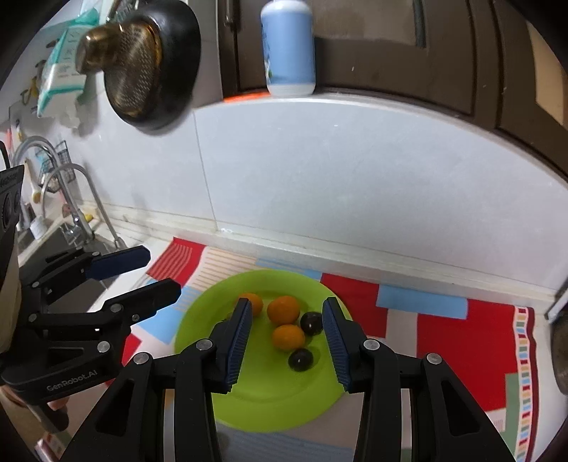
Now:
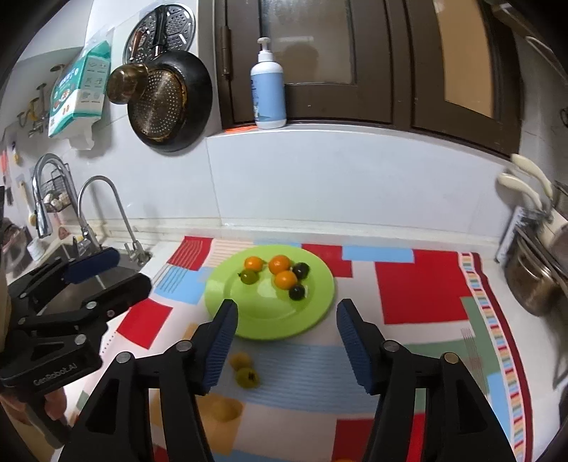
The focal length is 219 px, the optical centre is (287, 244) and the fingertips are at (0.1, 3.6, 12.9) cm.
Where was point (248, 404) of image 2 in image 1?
out of view
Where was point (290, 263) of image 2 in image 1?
[300, 309]
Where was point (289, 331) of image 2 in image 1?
[285, 424]
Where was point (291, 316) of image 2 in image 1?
[290, 397]
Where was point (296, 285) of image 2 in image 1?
[303, 348]
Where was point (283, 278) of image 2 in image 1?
[284, 336]
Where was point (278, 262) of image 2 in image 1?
[283, 307]
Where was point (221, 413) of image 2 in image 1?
out of view
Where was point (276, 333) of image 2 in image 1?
[266, 424]
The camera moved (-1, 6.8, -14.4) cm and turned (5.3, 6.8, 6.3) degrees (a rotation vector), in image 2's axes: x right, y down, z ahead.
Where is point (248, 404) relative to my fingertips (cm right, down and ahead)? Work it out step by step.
Match in image 1: out of view, so can't triangulate
Depth by eye: about 21.3 cm
Right of the camera: about -4.7 cm
Down from the camera: about 19.6 cm
From the fingertips = (right, down, depth) - fingertips = (-4.7, 19.6, 21.3) - (0.1, 3.6, 12.9) = (-4.8, 16.0, 8.4) cm
Between the fingers? no
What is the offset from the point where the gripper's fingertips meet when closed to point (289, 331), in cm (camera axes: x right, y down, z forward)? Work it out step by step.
Match in image 1: (285, 424)
Lens distortion: too large to triangulate
Depth by eye: about 28.5 cm
Right of the camera: about 0.4 cm
Down from the camera: about 12.0 cm
From the fingertips = (right, down, depth) - fingertips = (0.4, 12.0, 28.5) - (0.1, 3.6, 12.9) = (0.3, 8.4, 15.6) cm
Between the fingers? no
